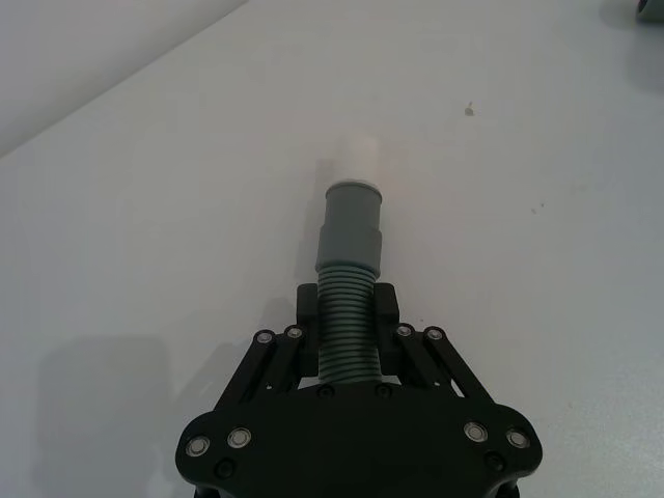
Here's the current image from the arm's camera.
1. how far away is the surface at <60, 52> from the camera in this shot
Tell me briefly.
The surface at <60, 52> sits about 9.9 inches away.
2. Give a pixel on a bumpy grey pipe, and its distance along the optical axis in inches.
<350, 341>, 5.9 inches
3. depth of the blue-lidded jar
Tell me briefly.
I don't see the blue-lidded jar anywhere in the frame.
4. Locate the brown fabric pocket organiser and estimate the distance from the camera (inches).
This image doesn't seem to have a brown fabric pocket organiser in it.
